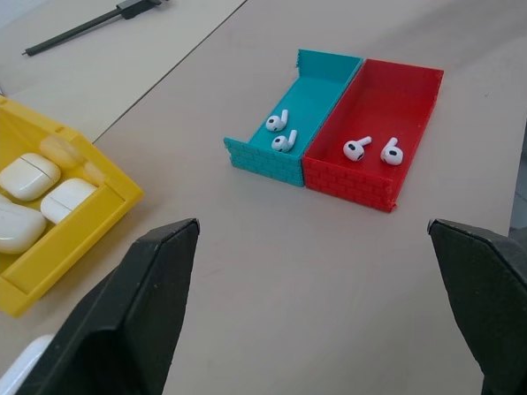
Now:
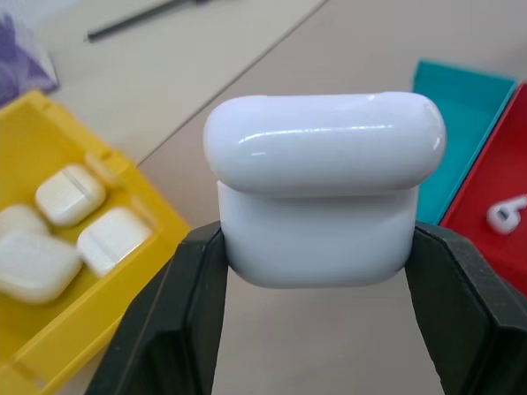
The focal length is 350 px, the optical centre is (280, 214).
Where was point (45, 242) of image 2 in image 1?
[12, 207]
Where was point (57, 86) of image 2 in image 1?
[2, 95]
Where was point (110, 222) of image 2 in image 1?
[66, 187]
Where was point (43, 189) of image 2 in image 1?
[5, 172]
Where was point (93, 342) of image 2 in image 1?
[62, 262]
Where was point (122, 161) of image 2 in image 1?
[71, 133]
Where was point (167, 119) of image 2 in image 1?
[106, 113]
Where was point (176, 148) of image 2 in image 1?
[116, 134]
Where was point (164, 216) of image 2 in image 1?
[108, 171]
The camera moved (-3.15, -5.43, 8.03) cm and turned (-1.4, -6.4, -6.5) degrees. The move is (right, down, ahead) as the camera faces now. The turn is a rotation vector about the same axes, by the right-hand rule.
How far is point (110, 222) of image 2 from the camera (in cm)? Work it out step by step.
Same point in image 1: (66, 187)
Lens distortion: small
Without the rotation = (66, 187) rotated by (1.4, 6.4, 6.5) degrees = (120, 160)
Shift in y = 160 − 222 = -62 px
Pixels from centre = 160 − 214 = -54 px
Depth = (focal length × move down − pixels from centre × move ahead) ÷ shift = (350 × (-5.43) − (-54) × 8.03) ÷ (-62) = (-1900.5 − (-433.62)) ÷ (-62) = -1466.88 ÷ (-62) = 23.7 cm
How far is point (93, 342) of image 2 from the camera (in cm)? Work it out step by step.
Same point in image 1: (62, 262)
Lens distortion: small
Without the rotation = (62, 262) rotated by (1.4, 6.4, 6.5) degrees = (110, 229)
Shift in y = 229 − 342 = -113 px
Pixels from centre = 229 − 214 = 15 px
Depth = (focal length × move down − pixels from centre × move ahead) ÷ shift = (350 × (-5.43) − 15 × 8.03) ÷ (-113) = (-1900.5 − 120.45) ÷ (-113) = -2020.95 ÷ (-113) = 17.9 cm
